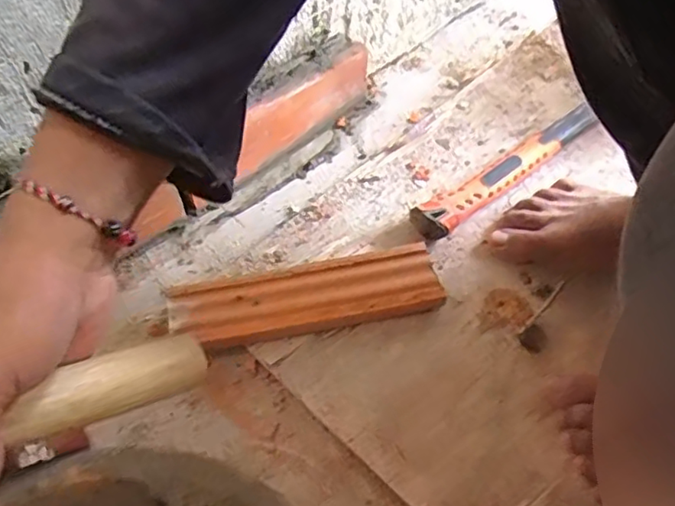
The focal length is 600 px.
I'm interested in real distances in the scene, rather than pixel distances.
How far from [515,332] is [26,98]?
16.27 inches

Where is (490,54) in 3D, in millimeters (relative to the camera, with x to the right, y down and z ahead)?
(175, -226, 725)

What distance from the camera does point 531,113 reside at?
0.656 metres

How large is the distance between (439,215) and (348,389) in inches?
6.91

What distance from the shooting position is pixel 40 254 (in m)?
0.234

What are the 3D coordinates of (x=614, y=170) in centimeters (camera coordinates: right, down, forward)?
(26.7, -7.8, 60.7)

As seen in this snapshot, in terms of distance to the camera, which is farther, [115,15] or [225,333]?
[225,333]

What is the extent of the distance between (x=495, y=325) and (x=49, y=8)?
1.329ft

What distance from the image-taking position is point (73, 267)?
0.247 meters

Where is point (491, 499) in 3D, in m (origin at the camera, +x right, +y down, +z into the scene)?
(0.109, 0.175, 0.421)

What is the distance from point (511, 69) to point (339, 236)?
300 mm

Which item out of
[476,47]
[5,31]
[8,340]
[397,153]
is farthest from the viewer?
[476,47]

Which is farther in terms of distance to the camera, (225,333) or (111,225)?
(225,333)

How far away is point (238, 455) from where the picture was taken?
0.443 metres

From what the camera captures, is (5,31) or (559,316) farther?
(559,316)

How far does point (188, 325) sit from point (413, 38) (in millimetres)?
434

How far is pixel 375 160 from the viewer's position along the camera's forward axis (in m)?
0.613

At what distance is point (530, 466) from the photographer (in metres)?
0.435

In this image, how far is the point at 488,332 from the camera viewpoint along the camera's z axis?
0.503 meters

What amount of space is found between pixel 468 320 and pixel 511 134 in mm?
230

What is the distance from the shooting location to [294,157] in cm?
62.6

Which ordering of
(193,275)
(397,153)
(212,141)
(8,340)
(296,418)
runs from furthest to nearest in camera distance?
(397,153) > (193,275) > (296,418) > (212,141) > (8,340)

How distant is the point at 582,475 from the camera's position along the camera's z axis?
42.9 cm
